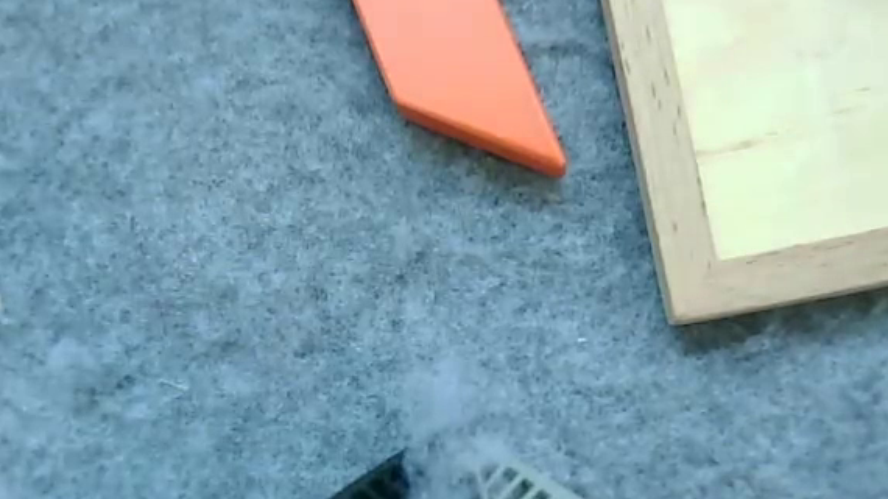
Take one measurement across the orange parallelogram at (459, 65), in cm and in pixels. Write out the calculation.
Real size ≈ 2.4 cm
Opposite edges: (390, 94), (515, 42)
Size in pixels = √((515 - 390)² + (94 - 42)²) = 135 px
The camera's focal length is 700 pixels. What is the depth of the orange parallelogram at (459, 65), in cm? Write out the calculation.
Depth = focal length · real size / size in pixels = 700 · 2.4 / 135 = 12.4 cm
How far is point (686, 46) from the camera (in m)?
0.131
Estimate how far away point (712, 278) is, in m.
0.120
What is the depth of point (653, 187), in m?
0.122
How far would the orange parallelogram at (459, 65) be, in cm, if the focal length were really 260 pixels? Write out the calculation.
Depth = focal length · real size / size in pixels = 260 · 2.4 / 135 = 4.6 cm
